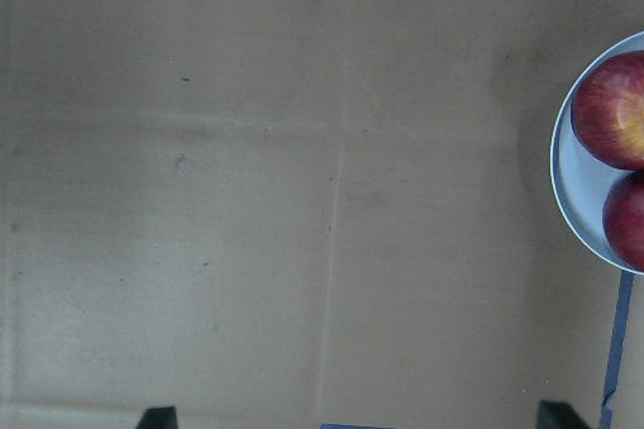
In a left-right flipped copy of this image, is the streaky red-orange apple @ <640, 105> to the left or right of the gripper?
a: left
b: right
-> a
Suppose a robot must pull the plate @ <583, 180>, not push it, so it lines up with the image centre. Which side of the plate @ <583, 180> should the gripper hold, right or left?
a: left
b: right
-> a
